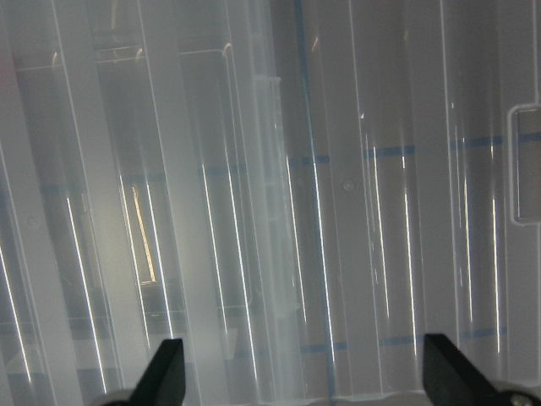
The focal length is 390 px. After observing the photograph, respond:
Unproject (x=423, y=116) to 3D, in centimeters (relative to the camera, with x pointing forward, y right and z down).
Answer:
(45.7, 17.6, -10.1)

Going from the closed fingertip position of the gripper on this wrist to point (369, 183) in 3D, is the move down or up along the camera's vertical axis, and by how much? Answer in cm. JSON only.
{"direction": "up", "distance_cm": 8.0}

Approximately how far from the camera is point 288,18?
0.441 m

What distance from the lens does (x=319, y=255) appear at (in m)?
0.485

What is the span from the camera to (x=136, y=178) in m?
0.471

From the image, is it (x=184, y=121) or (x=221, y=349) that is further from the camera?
(x=221, y=349)

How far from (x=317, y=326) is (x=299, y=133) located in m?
0.244

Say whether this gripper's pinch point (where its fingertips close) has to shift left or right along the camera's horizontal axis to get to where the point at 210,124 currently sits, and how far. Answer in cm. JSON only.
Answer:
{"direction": "left", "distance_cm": 8.3}

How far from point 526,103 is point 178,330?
0.500 metres

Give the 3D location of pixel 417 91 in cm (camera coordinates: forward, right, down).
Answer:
(45.2, 16.7, -12.8)

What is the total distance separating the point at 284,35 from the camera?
0.444m

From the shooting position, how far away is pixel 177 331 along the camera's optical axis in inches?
19.80

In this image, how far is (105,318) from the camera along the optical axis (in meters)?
0.500

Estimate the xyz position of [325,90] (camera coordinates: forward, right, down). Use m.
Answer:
(0.453, 0.062, -0.129)

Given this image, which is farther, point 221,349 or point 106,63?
point 221,349

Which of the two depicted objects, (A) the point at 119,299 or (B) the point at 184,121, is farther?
(A) the point at 119,299

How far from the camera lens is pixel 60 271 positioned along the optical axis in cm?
49.1

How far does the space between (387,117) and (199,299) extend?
31.8cm

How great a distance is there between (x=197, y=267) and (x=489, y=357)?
0.392 m

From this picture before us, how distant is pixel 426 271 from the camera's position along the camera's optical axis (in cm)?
48.7

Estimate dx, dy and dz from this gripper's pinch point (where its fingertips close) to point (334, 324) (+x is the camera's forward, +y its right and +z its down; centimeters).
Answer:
(34.0, 6.7, 9.7)

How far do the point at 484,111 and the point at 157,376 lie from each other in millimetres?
467

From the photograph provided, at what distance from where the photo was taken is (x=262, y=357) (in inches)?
20.00

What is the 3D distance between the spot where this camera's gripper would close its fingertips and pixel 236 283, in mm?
340

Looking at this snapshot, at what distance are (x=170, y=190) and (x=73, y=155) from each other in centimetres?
11.9
